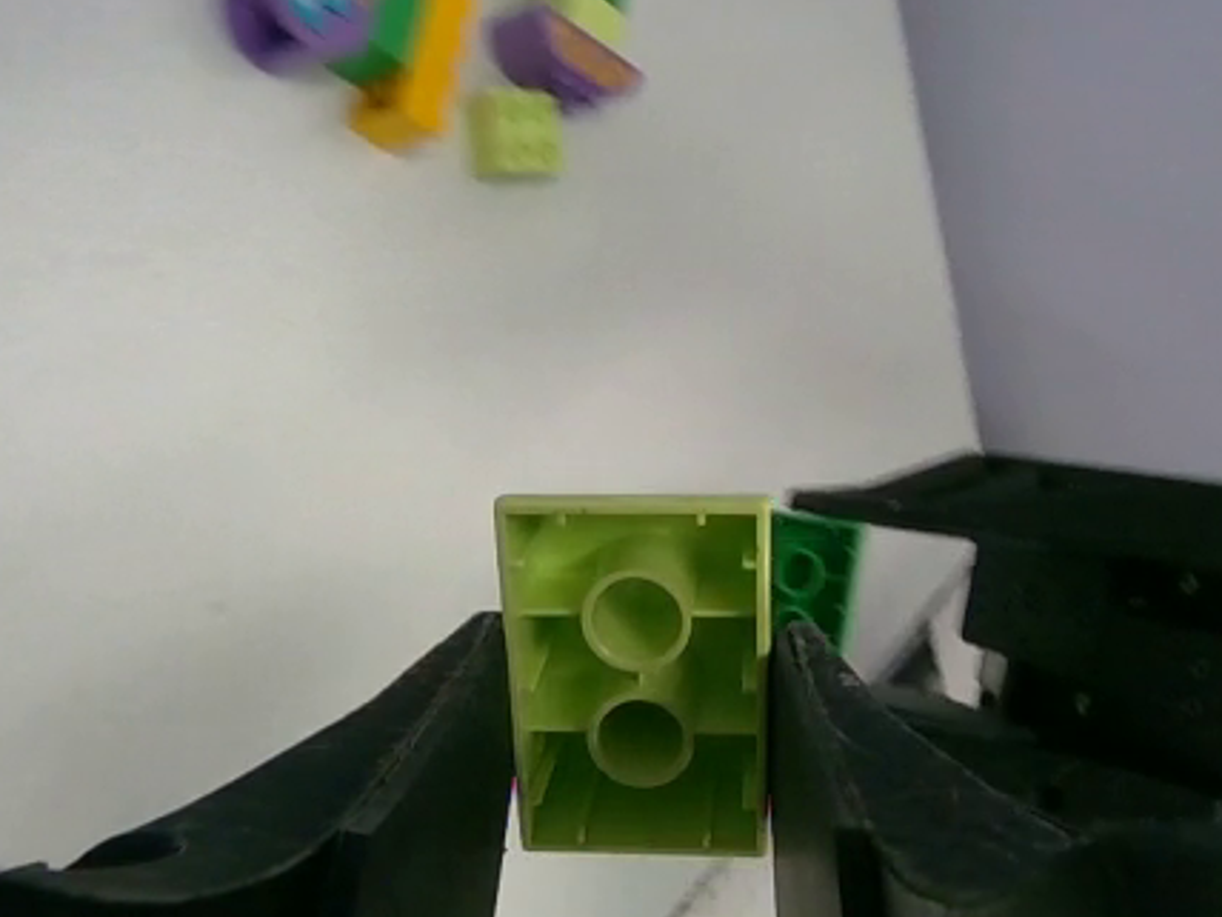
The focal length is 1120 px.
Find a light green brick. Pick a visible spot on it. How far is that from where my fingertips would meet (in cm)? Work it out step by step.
Where the fingertips would meet: pixel (634, 642), depth: about 14.9 cm
Light green brick: pixel (635, 595), depth: about 14.2 cm
Ahead = object depth - fingertip depth = 14.2 - 14.9 = -0.7 cm
Right of the fingertips: about 0.0 cm
Down from the fingertips: about -0.7 cm
Total distance = sqrt(ahead^2 + right^2 + down^2) = sqrt((-0.7)^2 + 0.0^2 + (-0.7)^2) = 1.0 cm
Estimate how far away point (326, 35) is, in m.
0.360
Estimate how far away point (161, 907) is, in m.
0.048
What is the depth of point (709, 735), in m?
0.143
